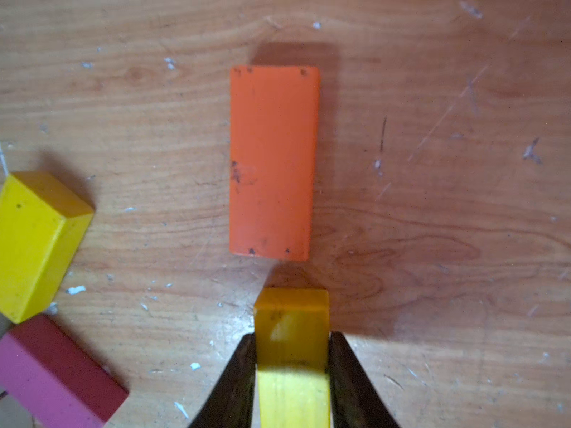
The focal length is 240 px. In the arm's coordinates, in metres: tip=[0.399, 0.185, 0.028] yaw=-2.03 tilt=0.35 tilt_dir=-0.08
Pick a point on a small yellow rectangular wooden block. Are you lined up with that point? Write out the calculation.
Small yellow rectangular wooden block: pixel (291, 316)
Going straight down, the gripper lands at: (295, 346)
Error right in the image ~ 0.000 m
Error up in the image ~ 0.017 m
Image right, in the arm's axes = (cos(yaw), sin(yaw)) = (cos(-2.03), sin(-2.03)) = (-0.443, -0.896)
Image up, in the arm's axes = (-sin(yaw), cos(yaw)) = (0.896, -0.443)
Move = error right * image right + error up * image up = 0.000 * (-0.443, -0.896) + 0.017 * (0.896, -0.443) = (0.015, -0.008) m
Goal = tip + move = (0.399, 0.185) + (0.015, -0.008) = (0.414, 0.177) m
Length of the move = sqrt(0.015**2 + (-0.008)**2) = 0.017 m
Lined up (within 0.02 m)? 0.017 < 0.02, so yes
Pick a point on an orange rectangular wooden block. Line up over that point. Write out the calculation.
Orange rectangular wooden block: pixel (273, 159)
Going straight down, the gripper lands at: (295, 346)
Error right in the image ~ -0.007 m
Error up in the image ~ 0.068 m
Image right, in the arm's axes = (cos(yaw), sin(yaw)) = (cos(-2.03), sin(-2.03)) = (-0.443, -0.896)
Image up, in the arm's axes = (-sin(yaw), cos(yaw)) = (0.896, -0.443)
Move = error right * image right + error up * image up = -0.007 * (-0.443, -0.896) + 0.068 * (0.896, -0.443) = (0.064, -0.024) m
Goal = tip + move = (0.399, 0.185) + (0.064, -0.024) = (0.463, 0.161) m
Length of the move = sqrt(0.064**2 + (-0.024)**2) = 0.068 m
Lined up before the move (within 0.02 m)? 0.068 >= 0.02, so no
